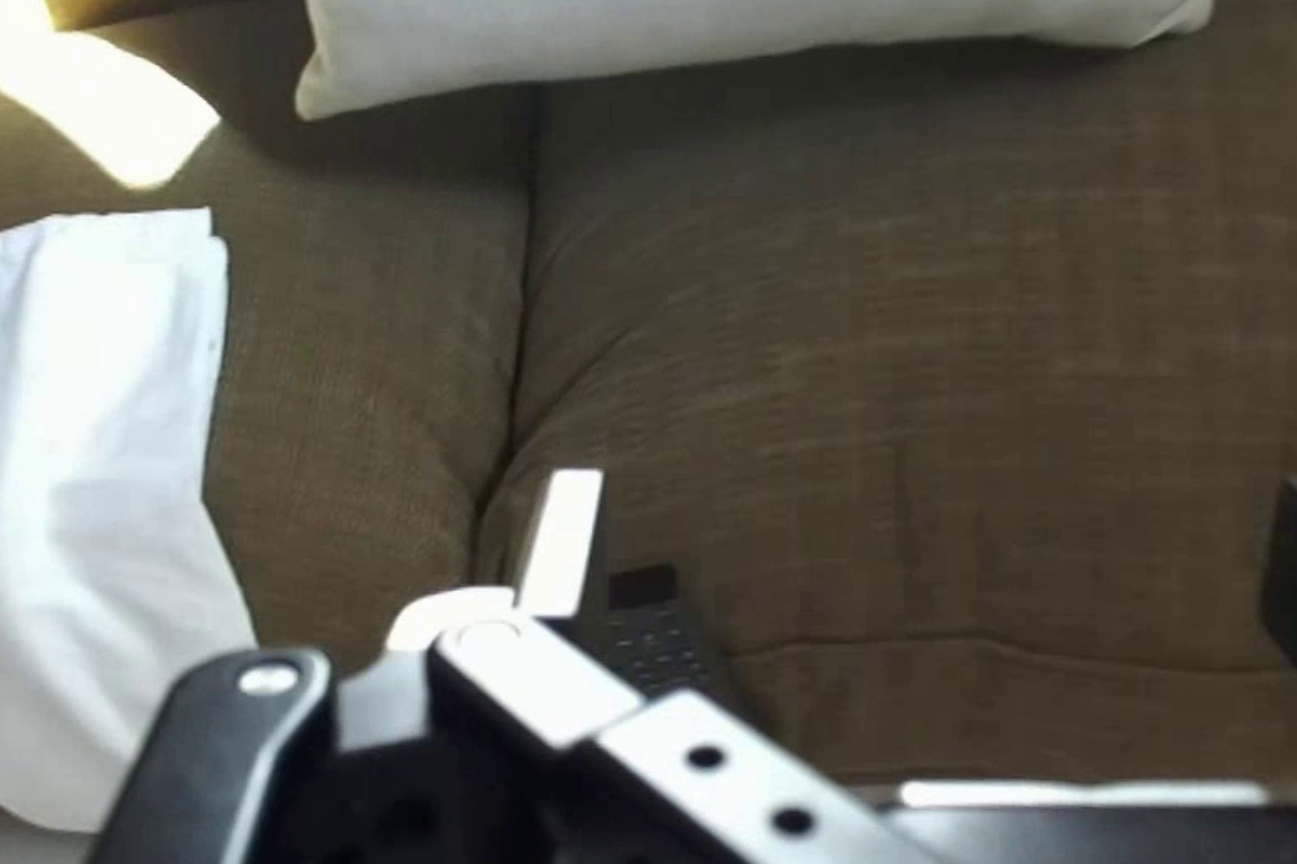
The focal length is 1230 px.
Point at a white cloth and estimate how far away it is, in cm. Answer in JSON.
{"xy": [37, 520], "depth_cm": 58.6}
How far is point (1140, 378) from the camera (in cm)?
55.9
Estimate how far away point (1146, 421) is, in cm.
55.5
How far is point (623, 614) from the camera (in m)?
0.552
